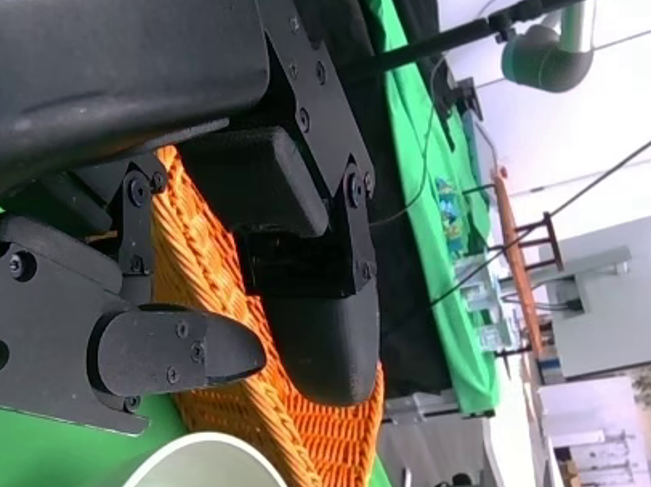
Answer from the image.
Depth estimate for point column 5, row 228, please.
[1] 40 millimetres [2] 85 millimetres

2

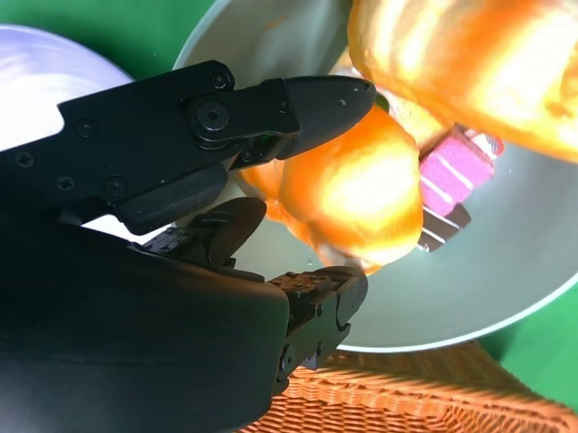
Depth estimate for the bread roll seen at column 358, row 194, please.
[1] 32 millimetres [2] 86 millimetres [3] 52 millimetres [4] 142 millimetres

4

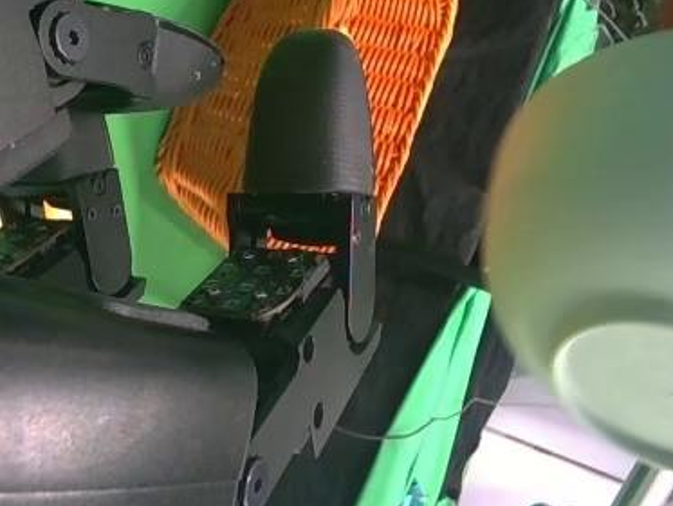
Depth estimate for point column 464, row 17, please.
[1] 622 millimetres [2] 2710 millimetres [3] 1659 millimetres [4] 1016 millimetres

4

